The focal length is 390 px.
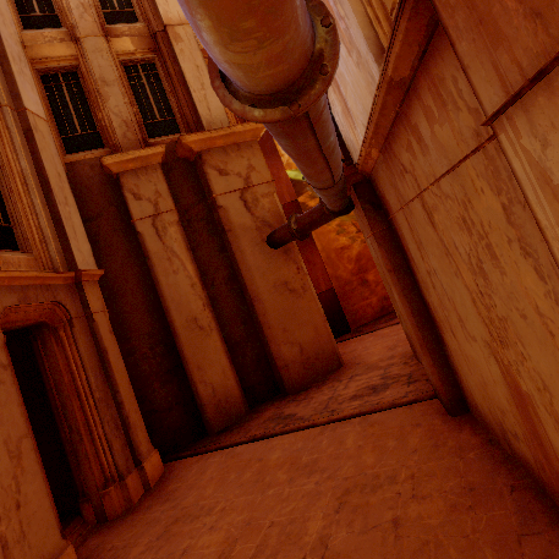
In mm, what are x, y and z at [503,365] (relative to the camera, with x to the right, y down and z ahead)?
(2020, 748, 3635)

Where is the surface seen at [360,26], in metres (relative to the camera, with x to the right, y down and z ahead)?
(0.81, -2.53, 3.64)

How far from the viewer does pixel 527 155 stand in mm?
1472

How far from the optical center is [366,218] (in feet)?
20.3

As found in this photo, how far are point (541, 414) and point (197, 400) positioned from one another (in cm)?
834

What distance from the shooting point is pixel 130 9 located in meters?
11.5

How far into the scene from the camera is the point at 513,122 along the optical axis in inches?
57.6

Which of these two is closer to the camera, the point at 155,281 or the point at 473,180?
the point at 473,180

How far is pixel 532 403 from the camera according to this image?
332 cm

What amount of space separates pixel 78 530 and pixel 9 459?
283 cm

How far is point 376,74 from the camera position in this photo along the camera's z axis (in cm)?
379

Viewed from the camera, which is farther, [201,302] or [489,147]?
[201,302]

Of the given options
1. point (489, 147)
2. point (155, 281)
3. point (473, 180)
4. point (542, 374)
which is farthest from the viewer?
point (155, 281)

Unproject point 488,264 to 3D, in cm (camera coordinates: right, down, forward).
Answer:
(157, -13, 294)

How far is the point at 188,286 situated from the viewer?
10.4m

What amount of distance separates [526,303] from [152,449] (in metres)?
8.42

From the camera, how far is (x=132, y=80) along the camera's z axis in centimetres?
1128

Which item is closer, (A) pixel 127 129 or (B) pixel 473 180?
(B) pixel 473 180

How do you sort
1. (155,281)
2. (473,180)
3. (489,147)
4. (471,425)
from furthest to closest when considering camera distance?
(155,281), (471,425), (473,180), (489,147)

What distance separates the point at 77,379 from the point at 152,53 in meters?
9.62

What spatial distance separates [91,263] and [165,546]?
18.7 ft

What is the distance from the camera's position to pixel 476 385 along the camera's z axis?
5016mm

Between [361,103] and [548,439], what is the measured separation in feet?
13.3
